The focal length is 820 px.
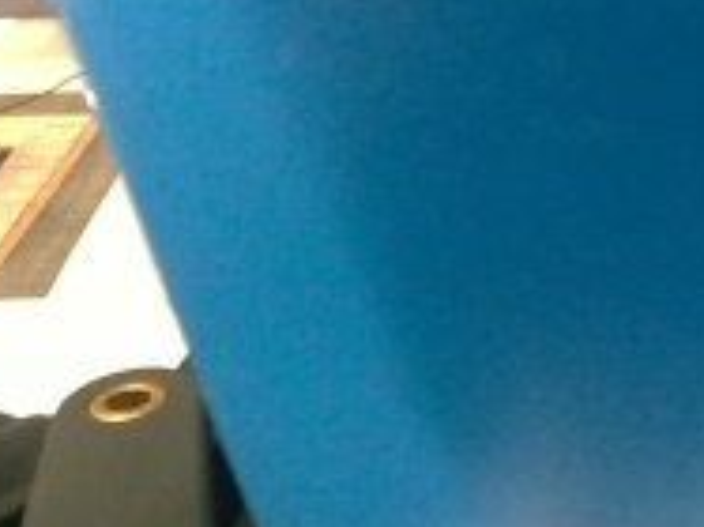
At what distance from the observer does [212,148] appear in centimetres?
4.7

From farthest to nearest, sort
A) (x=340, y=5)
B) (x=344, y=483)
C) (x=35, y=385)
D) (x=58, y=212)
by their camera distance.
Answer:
(x=58, y=212)
(x=35, y=385)
(x=344, y=483)
(x=340, y=5)

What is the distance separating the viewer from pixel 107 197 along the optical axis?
173.5 centimetres

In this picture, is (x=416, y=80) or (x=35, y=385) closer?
(x=416, y=80)

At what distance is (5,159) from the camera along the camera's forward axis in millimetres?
1883

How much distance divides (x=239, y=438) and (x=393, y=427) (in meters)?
0.015

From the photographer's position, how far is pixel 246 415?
0.211 feet

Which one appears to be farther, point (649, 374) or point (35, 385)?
point (35, 385)

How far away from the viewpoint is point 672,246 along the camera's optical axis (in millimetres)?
44

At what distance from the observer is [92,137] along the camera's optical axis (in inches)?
76.48

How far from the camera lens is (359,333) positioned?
0.174 ft

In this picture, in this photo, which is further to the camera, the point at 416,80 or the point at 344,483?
the point at 344,483

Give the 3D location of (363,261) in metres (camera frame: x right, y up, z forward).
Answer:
(0.001, 0.000, 0.049)

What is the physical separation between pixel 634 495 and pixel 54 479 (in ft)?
0.158

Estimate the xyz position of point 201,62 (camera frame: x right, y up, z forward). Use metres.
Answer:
(-0.008, 0.010, 0.044)

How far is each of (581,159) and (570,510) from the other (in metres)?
0.031

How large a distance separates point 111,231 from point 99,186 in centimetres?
17.4

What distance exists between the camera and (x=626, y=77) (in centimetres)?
3.9

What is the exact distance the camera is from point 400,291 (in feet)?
0.163

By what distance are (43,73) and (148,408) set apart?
236.8 cm

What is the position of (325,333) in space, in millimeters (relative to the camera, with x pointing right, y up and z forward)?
(-1, -4, 54)

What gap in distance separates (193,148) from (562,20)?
0.022 meters

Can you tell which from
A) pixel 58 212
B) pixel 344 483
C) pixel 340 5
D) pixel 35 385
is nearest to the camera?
pixel 340 5
